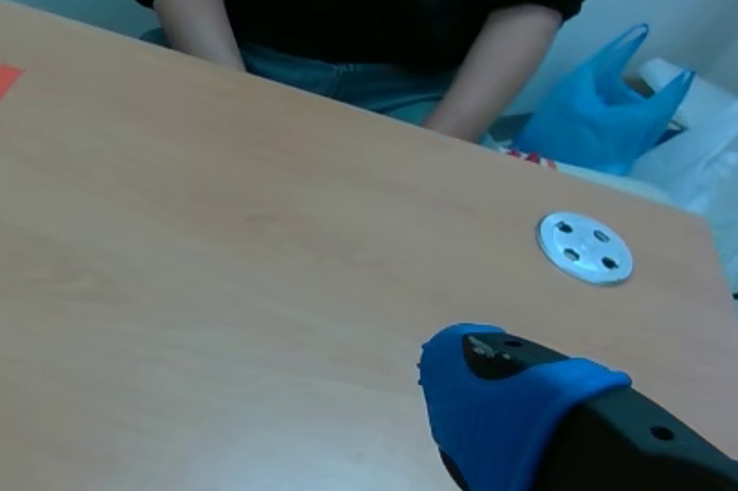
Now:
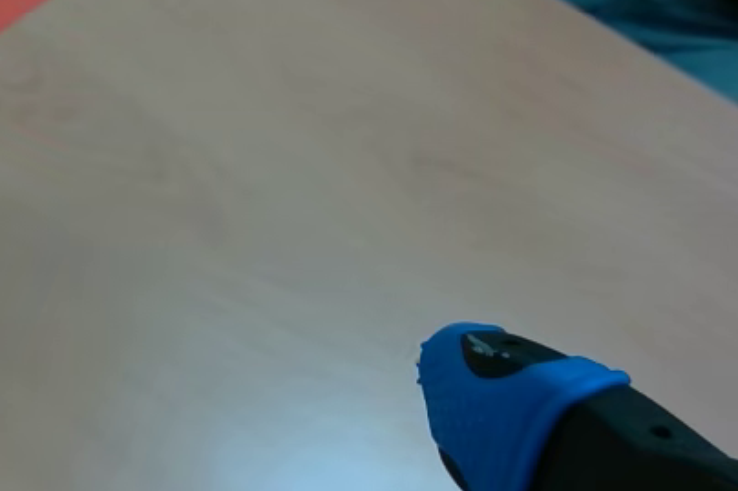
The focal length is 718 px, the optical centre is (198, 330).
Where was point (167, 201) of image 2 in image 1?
[83, 296]
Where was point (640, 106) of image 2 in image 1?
[376, 156]
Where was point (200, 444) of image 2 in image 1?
[169, 453]
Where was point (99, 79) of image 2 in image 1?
[0, 223]
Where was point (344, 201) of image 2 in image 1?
[206, 265]
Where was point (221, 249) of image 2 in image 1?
[134, 319]
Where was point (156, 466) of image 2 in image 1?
[144, 476]
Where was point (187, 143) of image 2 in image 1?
[82, 253]
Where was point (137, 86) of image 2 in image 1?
[30, 222]
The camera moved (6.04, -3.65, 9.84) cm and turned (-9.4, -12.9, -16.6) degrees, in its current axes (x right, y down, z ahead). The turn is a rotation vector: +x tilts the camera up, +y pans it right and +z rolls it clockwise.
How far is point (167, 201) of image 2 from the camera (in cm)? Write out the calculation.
Match in image 1: (83, 296)
Lens distortion: small
Corrected for the turn = (83, 296) rotated by (9.4, 12.9, 16.6) degrees = (275, 169)
Parallax in x = 275 - 167 = 108 px
Pixels from centre = 275 - 198 = 77 px
Depth = (focal length * move right - pixels from centre * move ahead) / parallax = (718 * 6.04 - 77 * 9.84) / 108 = (4336.72 - 757.68) / 108 = 3579.04 / 108 = 33.1 cm
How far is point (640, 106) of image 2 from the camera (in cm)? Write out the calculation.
Match in image 1: (376, 156)
Lens distortion: too large to triangulate
Depth by eye: about 41.1 cm
